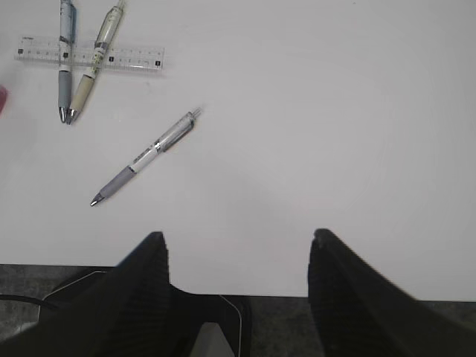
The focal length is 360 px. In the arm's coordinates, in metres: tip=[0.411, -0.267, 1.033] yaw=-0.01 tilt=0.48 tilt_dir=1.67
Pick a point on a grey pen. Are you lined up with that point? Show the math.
Grey pen: pixel (146, 158)
Spot straight below the gripper: (245, 200)
Error right in the picture ≈ -0.101 m
Error up in the picture ≈ 0.044 m
Picture right, in the arm's axes = (cos(yaw), sin(yaw)) = (cos(-0.01), sin(-0.01)) = (1.000, -0.010)
Picture up, in the arm's axes = (-sin(yaw), cos(yaw)) = (0.010, 1.000)
Move = error right × picture right + error up × picture up = -0.101 × (1.000, -0.010) + 0.044 × (0.010, 1.000) = (-0.101, 0.045) m
Target = tip + move = (0.411, -0.267) + (-0.101, 0.045) = (0.310, -0.222) m
Distance to move = √((-0.101)² + 0.045²) = 0.111 m
Lined up (within 0.02 m)? 0.111 ≥ 0.02, so no
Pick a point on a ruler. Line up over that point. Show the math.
Ruler: pixel (134, 56)
Spot straight below the gripper: (245, 200)
Error right in the picture ≈ -0.117 m
Error up in the picture ≈ 0.154 m
Picture right, in the arm's axes = (cos(yaw), sin(yaw)) = (cos(-0.01), sin(-0.01)) = (1.000, -0.010)
Picture up, in the arm's axes = (-sin(yaw), cos(yaw)) = (0.010, 1.000)
Move = error right × picture right + error up × picture up = -0.117 × (1.000, -0.010) + 0.154 × (0.010, 1.000) = (-0.115, 0.155) m
Target = tip + move = (0.411, -0.267) + (-0.115, 0.155) = (0.296, -0.112) m
Distance to move = √((-0.115)² + 0.155²) = 0.193 m
Lined up before moving (within 0.02 m)? 0.193 ≥ 0.02, so no
